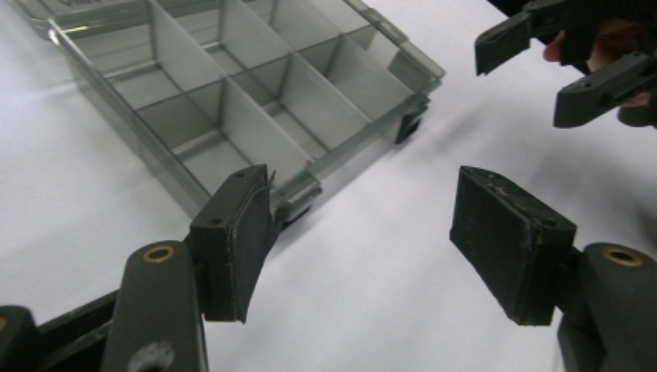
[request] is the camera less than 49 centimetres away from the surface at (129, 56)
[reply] Yes.
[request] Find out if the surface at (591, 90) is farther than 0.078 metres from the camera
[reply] Yes.
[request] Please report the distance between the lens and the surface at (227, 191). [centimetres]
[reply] 7.9 centimetres.
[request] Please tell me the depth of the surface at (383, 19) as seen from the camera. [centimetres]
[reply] 26.7 centimetres or so.
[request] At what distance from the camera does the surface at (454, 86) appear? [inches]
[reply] The surface at (454, 86) sits about 12.6 inches away.
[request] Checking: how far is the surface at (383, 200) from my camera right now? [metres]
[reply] Roughly 0.216 metres.
